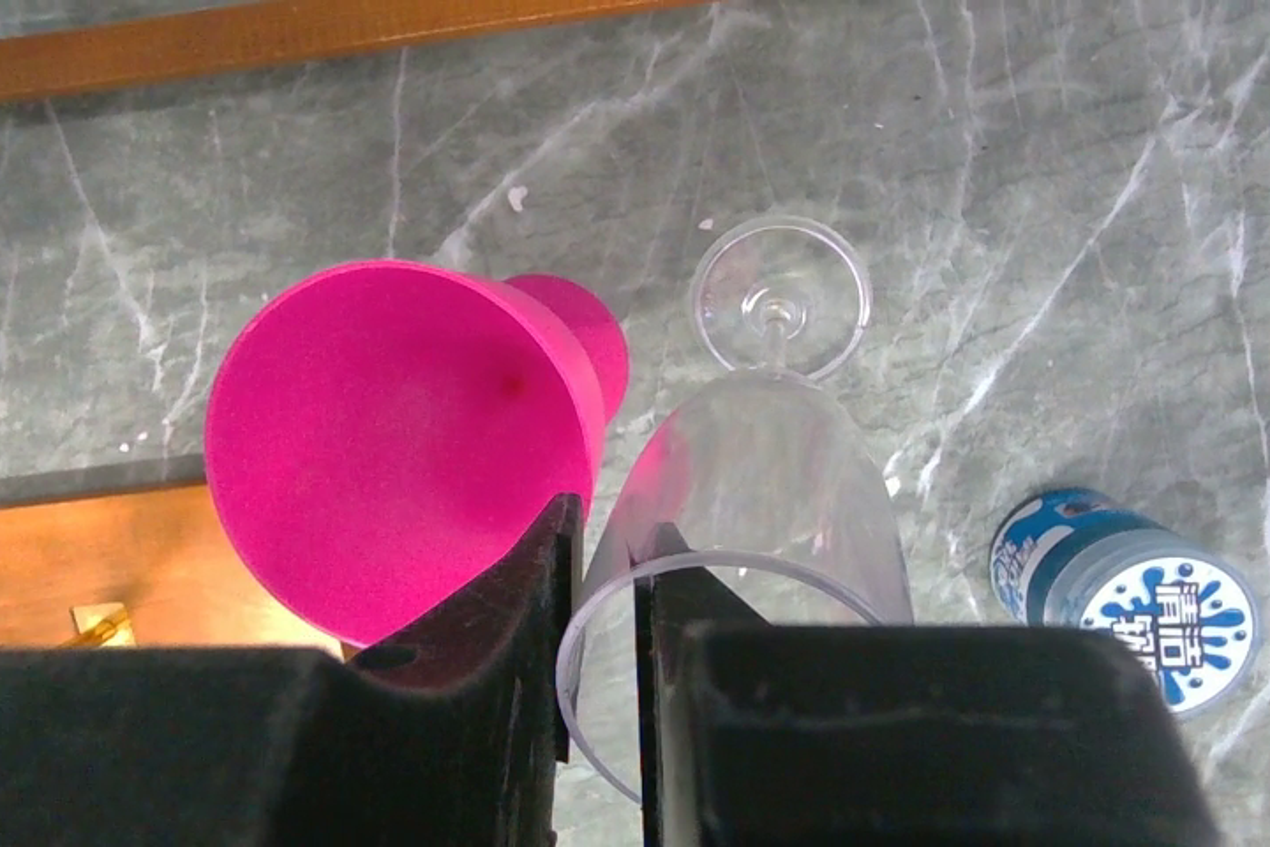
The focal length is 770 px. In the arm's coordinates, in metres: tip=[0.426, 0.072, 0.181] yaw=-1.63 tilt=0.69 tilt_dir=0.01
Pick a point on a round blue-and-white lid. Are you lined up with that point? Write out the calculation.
Round blue-and-white lid: pixel (1172, 604)
Going straight down, the gripper lands at: (654, 389)
Offset right in the image ≈ 0.177 m
Offset up in the image ≈ -0.061 m
Image right, in the arm's axes = (cos(yaw), sin(yaw)) = (cos(-1.63), sin(-1.63)) = (-0.059, -0.998)
Image up, in the arm's axes = (-sin(yaw), cos(yaw)) = (0.998, -0.059)
Move = offset right × image right + offset up × image up = 0.177 × (-0.059, -0.998) + (-0.061) × (0.998, -0.059) = (-0.071, -0.173) m
Target = tip + move = (0.426, 0.072) + (-0.071, -0.173) = (0.355, -0.101) m
Distance to move = √((-0.071)² + (-0.173)²) = 0.187 m
Lined up (within 0.02 m)? 0.187 ≥ 0.02, so no
